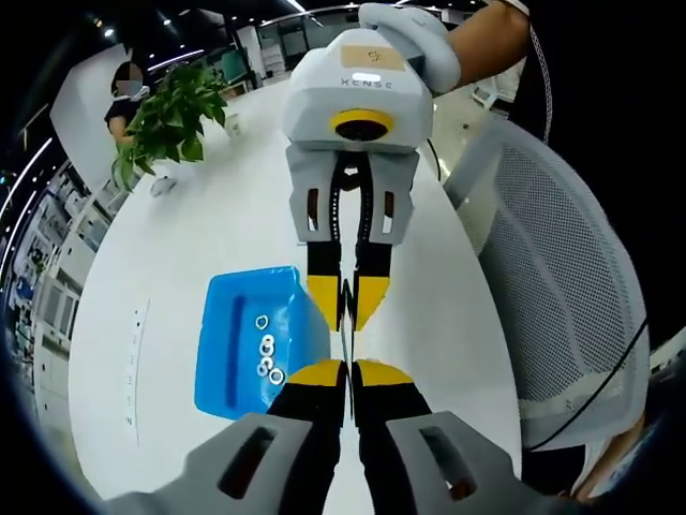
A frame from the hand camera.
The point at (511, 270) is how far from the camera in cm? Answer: 27.2 cm
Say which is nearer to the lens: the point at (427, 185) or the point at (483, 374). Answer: the point at (483, 374)
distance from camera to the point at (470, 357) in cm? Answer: 20.9 cm
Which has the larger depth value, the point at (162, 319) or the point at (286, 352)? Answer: the point at (162, 319)
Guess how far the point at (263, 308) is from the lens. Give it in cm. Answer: 27.4 cm
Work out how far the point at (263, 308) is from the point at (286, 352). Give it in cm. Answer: 6.8 cm
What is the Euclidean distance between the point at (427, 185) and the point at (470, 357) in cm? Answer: 28.7 cm
